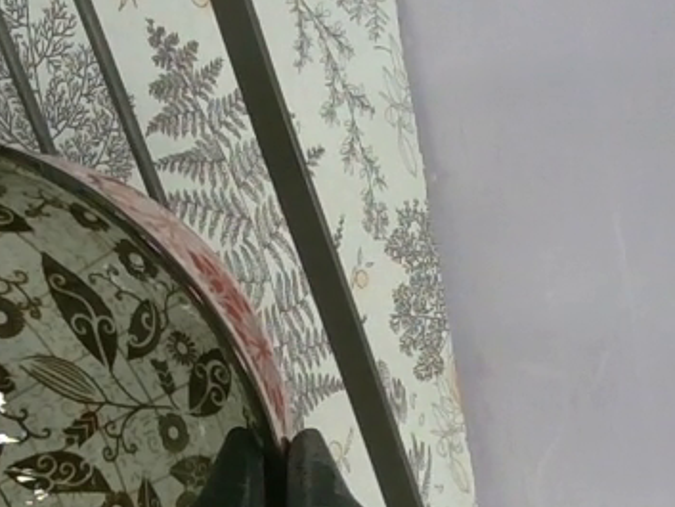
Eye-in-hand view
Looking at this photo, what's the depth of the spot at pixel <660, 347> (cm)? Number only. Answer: 33.7
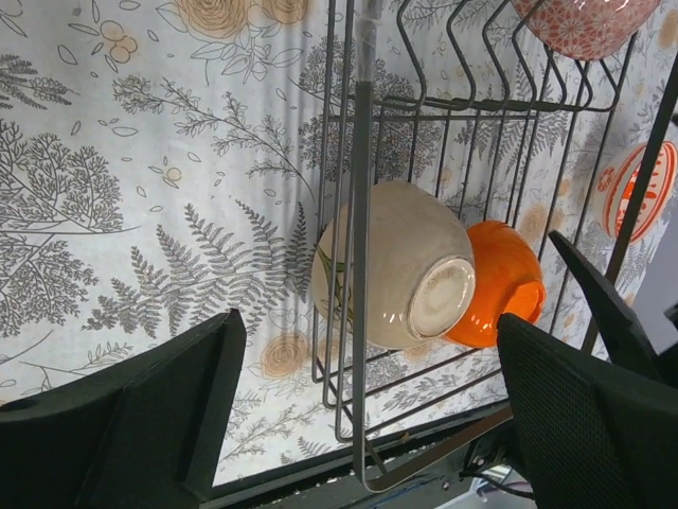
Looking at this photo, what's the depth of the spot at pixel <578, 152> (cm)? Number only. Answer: 46.2
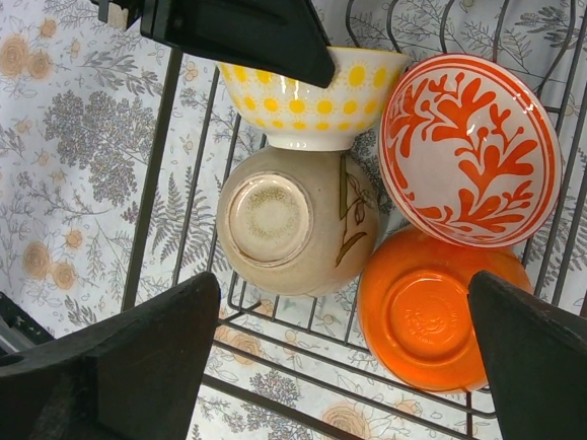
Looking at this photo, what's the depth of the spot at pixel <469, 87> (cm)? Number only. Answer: 25.7
